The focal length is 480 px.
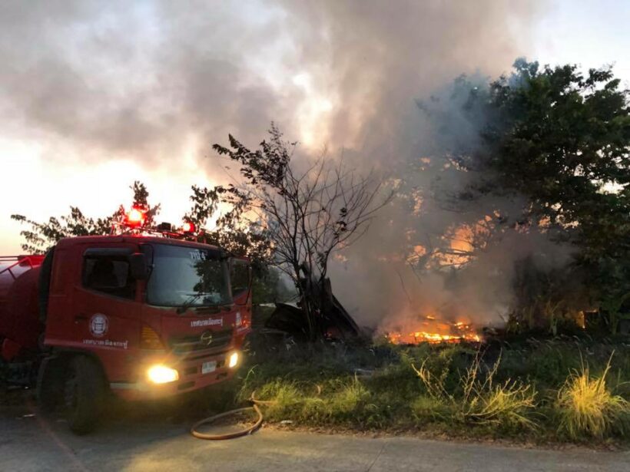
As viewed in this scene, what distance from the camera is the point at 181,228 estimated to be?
255 inches

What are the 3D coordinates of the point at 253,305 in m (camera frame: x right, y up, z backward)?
(-1.49, -1.69, -11.50)

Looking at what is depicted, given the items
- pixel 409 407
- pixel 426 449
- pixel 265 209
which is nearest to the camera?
pixel 426 449

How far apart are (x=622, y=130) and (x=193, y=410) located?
32.0 ft

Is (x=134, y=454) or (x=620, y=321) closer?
(x=134, y=454)

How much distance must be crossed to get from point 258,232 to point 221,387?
441cm

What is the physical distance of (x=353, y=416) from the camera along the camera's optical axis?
204 inches

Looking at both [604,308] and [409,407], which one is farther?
[604,308]

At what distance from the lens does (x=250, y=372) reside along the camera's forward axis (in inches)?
258

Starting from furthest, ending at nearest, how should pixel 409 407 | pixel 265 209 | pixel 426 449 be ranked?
pixel 265 209
pixel 409 407
pixel 426 449

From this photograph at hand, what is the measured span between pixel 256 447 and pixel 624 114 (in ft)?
33.4

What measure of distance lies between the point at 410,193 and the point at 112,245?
26.3 feet

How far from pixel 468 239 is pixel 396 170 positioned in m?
2.68

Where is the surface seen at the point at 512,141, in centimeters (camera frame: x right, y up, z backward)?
(390, 187, -943)

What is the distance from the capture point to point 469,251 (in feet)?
39.9

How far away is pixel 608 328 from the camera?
10.5 metres

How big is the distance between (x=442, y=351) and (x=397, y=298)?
610 cm

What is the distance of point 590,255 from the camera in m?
9.53

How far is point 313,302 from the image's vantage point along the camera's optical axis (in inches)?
374

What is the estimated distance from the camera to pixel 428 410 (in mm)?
5082

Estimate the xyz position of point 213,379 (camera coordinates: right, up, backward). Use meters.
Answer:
(-1.17, -1.65, -5.48)

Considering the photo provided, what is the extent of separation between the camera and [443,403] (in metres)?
5.27

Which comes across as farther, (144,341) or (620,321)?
(620,321)
